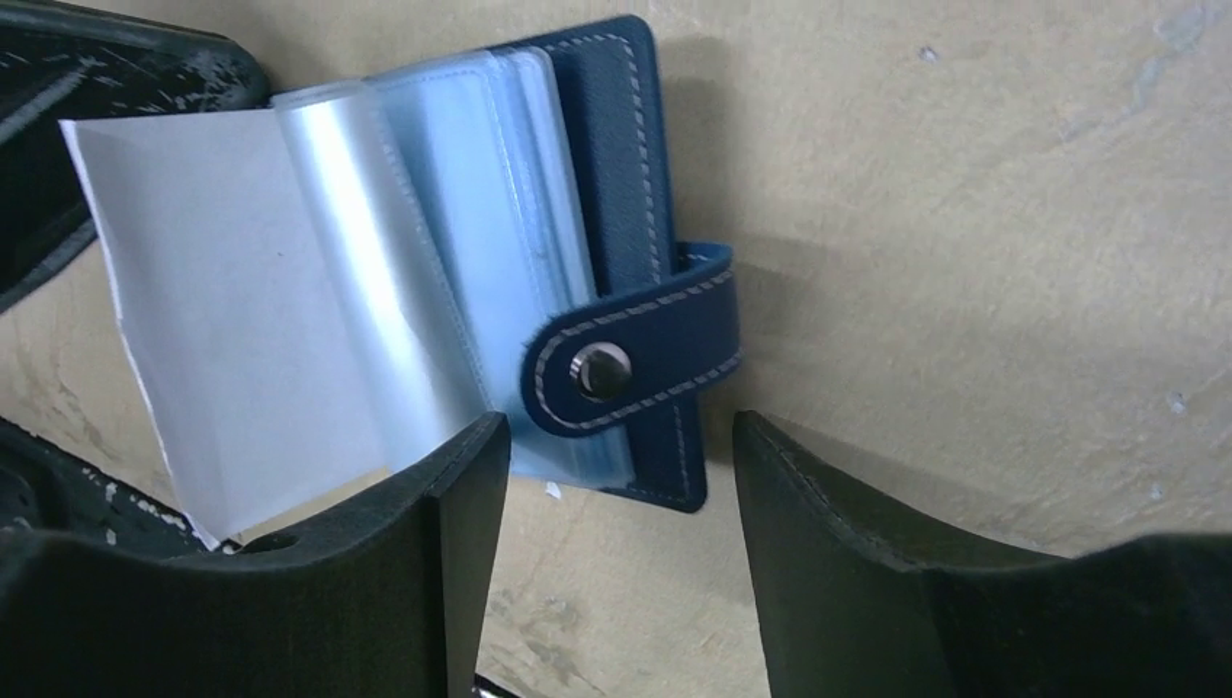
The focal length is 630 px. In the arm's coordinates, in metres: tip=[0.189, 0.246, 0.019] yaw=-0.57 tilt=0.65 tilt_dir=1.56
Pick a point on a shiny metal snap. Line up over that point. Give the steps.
Shiny metal snap: at (600, 370)
Spot straight below the gripper: (621, 424)
Gap right in the image ~ 0.008 m, after correcting for the viewing angle (in raw pixels, the point is left of the landing spot)
Gap up in the image ~ 0.025 m
Image right, in the arm's axes = (cos(yaw), sin(yaw)) = (cos(-0.57), sin(-0.57)) = (0.842, -0.540)
Image up, in the arm's axes = (-sin(yaw), cos(yaw)) = (0.540, 0.842)
Move = gap right * image right + gap up * image up = 0.008 * (0.842, -0.540) + 0.025 * (0.540, 0.842) = (0.020, 0.017) m
Goal = tip + move = (0.189, 0.246) + (0.020, 0.017) = (0.209, 0.263) m
Length of the move = sqrt(0.020**2 + 0.017**2) = 0.026 m
Lined up to begin with (within 0.02 m)? 0.026 >= 0.02, so no
